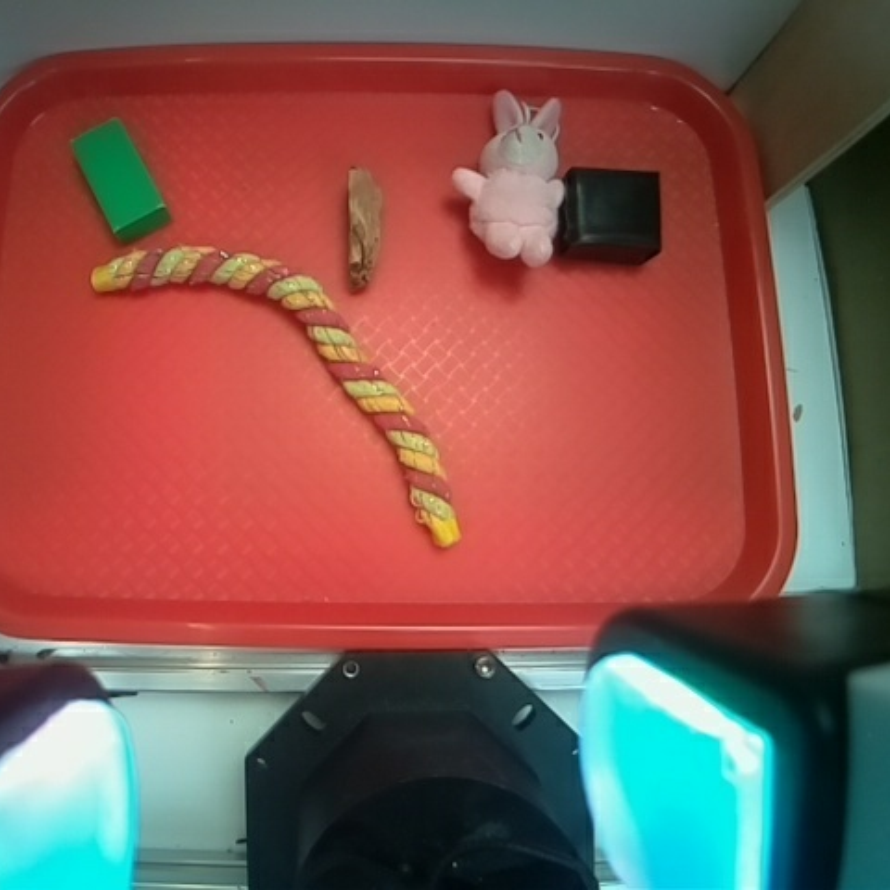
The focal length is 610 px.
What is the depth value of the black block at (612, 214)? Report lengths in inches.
11.2in
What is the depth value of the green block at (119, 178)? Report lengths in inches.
11.7in
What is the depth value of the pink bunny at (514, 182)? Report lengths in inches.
11.1in
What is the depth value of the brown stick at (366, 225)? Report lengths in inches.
11.2in
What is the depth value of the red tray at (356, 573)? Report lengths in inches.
11.3in
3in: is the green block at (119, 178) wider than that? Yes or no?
no
